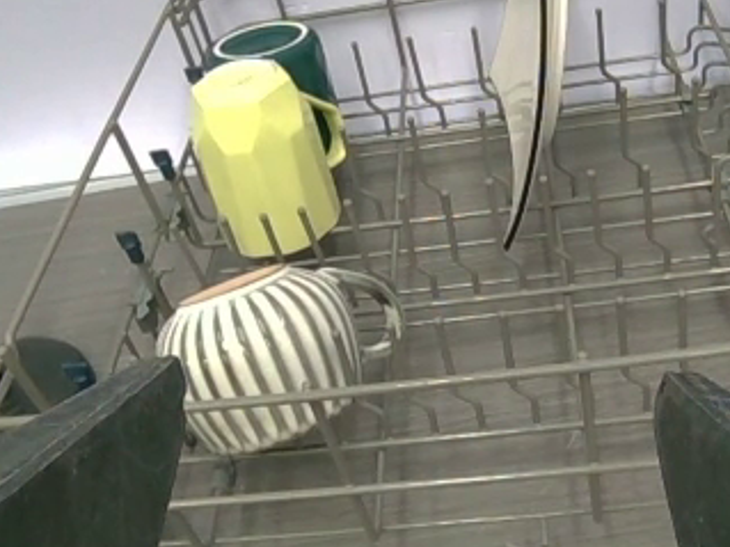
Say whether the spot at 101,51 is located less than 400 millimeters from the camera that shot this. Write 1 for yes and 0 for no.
0
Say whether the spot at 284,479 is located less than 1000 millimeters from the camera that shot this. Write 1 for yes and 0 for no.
1
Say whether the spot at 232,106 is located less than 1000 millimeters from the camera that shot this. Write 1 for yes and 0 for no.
1
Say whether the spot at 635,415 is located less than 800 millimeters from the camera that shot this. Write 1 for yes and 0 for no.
1
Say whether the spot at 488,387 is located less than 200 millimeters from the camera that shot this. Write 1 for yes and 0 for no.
0
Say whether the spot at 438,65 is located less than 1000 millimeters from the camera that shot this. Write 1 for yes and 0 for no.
1
